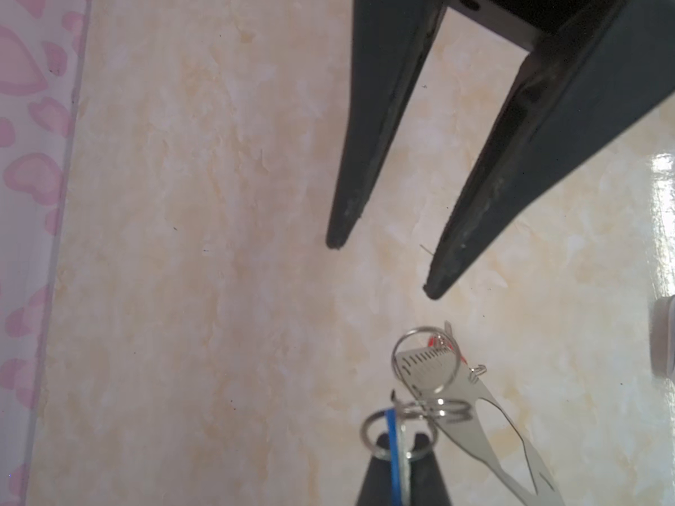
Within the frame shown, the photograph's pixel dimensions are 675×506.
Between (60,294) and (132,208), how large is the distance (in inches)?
5.18

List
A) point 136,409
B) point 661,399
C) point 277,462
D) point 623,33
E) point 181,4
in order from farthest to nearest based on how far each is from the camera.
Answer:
point 181,4 > point 136,409 > point 277,462 > point 661,399 > point 623,33

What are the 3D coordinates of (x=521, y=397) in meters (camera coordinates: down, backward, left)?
(0.107, -0.284, -0.146)

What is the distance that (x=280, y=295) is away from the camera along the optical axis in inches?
15.11

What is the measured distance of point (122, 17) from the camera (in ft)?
1.69

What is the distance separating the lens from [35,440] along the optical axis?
0.50 meters

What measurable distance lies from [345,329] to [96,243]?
1.057 ft

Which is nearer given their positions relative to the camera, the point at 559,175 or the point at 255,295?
the point at 559,175

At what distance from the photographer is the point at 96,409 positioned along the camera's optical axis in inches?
18.27

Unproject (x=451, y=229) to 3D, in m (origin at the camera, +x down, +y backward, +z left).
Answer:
(-0.006, -0.103, -0.032)

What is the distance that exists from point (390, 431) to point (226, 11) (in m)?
0.48

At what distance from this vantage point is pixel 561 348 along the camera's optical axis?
274 millimetres

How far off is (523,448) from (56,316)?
521 millimetres

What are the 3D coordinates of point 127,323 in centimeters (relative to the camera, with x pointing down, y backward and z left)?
(7.0, -45.9, 22.1)

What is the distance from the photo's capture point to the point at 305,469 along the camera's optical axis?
0.36m

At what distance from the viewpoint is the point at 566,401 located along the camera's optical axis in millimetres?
270

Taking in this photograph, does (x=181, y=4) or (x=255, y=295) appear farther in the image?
(x=181, y=4)

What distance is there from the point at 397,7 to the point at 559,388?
11.68 inches

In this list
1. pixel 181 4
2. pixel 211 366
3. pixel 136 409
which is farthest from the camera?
pixel 181 4

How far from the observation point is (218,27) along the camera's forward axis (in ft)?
1.48

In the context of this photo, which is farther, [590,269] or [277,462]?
[277,462]

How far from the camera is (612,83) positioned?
0.06 meters

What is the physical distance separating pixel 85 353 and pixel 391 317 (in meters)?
0.36
